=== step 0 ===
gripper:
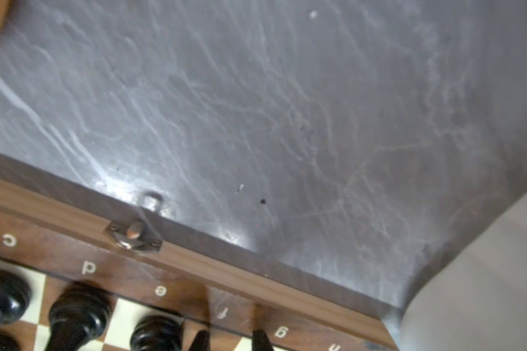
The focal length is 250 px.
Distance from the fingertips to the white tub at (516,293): 9.5 cm.
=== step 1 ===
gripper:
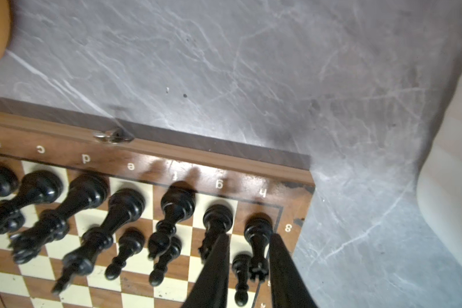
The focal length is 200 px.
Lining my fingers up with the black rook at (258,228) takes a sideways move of 0.7 cm to the right.
